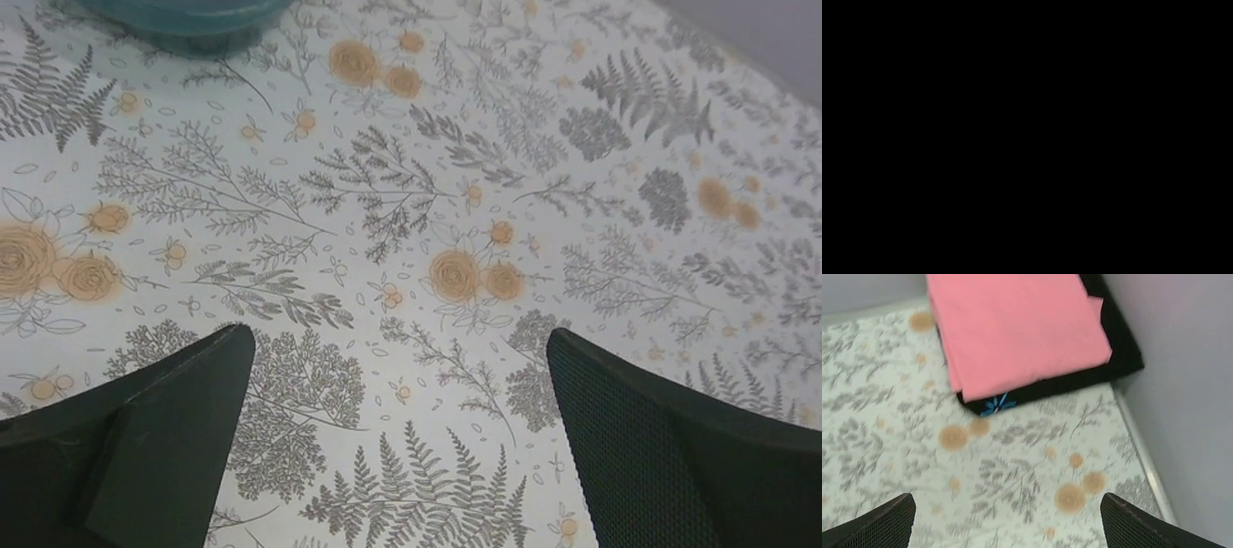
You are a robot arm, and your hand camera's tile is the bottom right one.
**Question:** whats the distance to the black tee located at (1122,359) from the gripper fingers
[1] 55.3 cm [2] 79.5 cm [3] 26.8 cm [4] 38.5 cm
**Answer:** [4]

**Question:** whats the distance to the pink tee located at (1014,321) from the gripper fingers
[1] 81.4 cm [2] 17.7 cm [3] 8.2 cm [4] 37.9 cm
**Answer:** [4]

